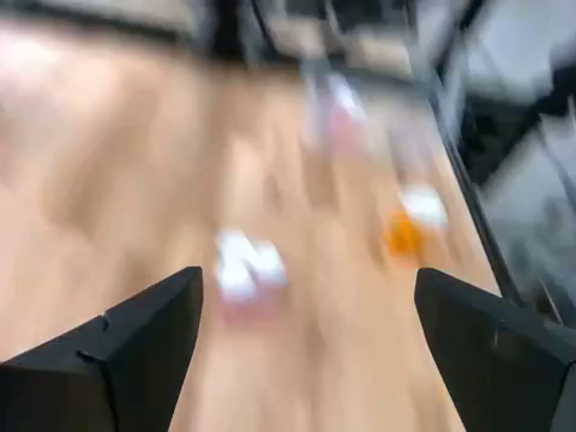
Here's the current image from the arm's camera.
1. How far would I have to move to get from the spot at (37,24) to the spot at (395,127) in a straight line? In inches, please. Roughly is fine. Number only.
24
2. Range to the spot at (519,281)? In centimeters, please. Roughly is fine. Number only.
47
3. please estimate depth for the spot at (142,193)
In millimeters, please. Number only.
436
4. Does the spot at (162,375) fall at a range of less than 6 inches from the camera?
yes
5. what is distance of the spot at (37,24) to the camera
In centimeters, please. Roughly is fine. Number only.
62
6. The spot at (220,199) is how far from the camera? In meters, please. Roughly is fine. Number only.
0.45
